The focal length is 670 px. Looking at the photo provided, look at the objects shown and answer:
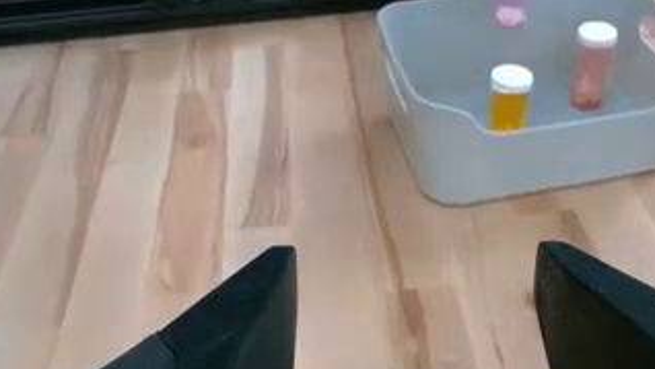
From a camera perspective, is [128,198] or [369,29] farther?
[369,29]

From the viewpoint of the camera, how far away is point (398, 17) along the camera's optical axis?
47.1 cm

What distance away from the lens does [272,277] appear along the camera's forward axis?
9.2 cm

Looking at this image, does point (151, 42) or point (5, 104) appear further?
point (151, 42)

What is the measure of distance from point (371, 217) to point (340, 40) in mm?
235

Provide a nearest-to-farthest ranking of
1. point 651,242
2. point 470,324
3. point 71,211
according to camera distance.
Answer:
point 470,324
point 651,242
point 71,211

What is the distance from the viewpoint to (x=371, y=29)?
2.012 ft

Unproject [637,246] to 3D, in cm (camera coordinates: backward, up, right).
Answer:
(-38.5, -3.6, 18.3)

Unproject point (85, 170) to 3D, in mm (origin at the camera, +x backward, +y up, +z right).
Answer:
(-487, 11, -171)

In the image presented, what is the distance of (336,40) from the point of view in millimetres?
604

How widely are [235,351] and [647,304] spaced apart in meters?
0.05

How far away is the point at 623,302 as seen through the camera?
0.08m

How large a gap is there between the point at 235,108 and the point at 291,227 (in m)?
0.15

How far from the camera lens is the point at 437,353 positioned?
343mm

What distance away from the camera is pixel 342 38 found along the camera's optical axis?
1.991 feet

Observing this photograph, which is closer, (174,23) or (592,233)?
(592,233)

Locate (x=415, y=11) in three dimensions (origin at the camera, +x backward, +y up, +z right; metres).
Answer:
(-0.471, 0.123, 0.063)

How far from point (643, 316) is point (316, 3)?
0.60 m

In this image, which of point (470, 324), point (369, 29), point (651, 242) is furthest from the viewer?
point (369, 29)

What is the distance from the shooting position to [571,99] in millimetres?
491

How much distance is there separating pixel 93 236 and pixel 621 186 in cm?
33.9

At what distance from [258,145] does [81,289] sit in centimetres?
15.9

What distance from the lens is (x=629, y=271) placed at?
371 millimetres
